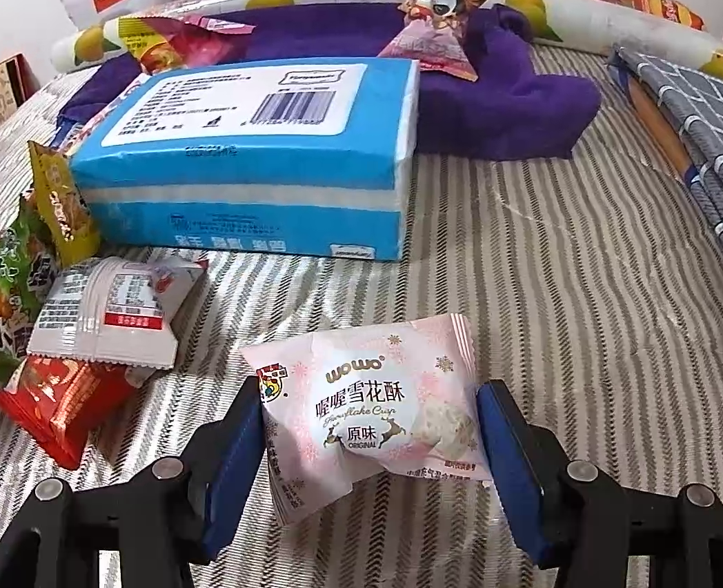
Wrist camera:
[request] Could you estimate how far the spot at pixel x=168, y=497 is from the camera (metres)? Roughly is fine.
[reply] 0.07
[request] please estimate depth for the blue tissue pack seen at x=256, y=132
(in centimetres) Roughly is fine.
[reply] 15
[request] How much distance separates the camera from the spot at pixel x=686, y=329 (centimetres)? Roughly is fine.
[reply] 15
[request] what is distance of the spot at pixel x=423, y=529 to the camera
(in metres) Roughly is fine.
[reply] 0.12
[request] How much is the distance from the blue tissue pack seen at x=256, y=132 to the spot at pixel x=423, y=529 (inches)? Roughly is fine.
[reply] 6
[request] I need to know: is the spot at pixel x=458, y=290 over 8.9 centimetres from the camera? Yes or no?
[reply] Yes
